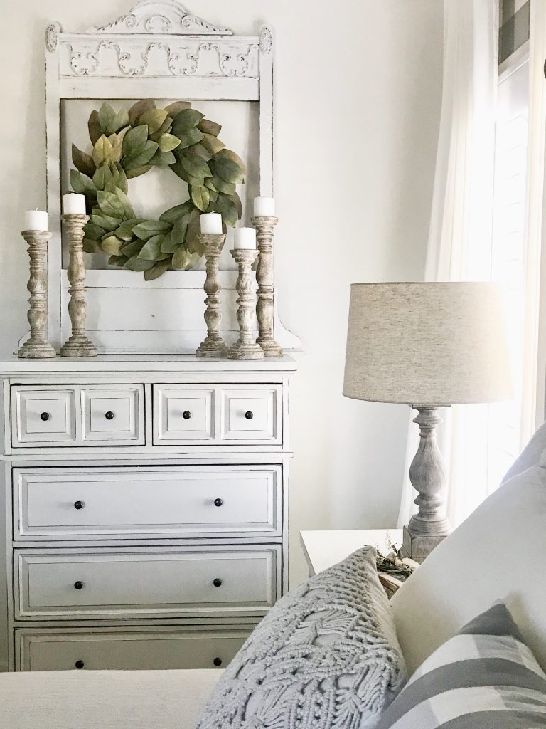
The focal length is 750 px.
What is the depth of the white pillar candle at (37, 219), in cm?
246.7
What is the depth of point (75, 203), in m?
2.500
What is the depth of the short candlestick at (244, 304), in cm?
250.4
